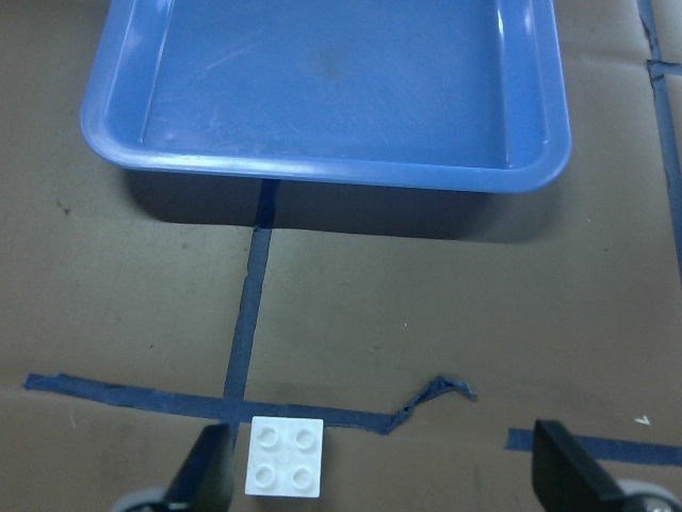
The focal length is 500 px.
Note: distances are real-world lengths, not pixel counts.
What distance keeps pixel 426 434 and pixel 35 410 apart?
19.0 centimetres

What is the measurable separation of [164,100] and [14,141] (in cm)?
9.0

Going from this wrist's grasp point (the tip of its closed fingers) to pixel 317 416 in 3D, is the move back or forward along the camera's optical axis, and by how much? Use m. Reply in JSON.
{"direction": "forward", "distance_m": 0.083}

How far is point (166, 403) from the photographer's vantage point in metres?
0.243

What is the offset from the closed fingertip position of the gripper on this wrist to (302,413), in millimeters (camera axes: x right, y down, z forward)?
(-32, 19, 83)

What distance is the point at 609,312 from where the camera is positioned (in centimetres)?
26.7

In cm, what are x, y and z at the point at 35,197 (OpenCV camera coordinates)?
(-17.4, -3.3, 27.9)

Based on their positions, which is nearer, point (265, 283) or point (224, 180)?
point (265, 283)

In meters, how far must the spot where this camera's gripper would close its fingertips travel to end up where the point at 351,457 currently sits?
0.086

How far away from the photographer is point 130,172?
0.941ft

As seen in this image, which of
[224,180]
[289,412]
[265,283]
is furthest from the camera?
[224,180]

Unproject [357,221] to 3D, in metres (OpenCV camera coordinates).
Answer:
(0.008, -0.020, 0.281)

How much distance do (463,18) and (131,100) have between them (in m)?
0.221

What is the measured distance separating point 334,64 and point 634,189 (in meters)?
0.199

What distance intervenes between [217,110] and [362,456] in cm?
21.4

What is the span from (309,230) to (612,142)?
0.195 m

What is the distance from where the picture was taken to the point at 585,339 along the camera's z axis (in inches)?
10.29

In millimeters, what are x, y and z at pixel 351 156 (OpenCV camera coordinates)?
(5, -59, 295)

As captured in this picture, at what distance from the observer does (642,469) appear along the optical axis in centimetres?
23.9

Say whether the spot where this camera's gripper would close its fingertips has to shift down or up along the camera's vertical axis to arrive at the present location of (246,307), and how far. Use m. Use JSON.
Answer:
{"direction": "up", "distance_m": 0.030}

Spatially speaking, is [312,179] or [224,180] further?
[224,180]

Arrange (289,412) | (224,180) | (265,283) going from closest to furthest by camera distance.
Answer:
(289,412) < (265,283) < (224,180)

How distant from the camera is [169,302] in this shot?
0.261m

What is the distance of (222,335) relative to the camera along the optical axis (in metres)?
0.255

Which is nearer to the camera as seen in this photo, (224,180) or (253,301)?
(253,301)

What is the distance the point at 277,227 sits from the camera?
0.278m

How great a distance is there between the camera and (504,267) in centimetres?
27.4
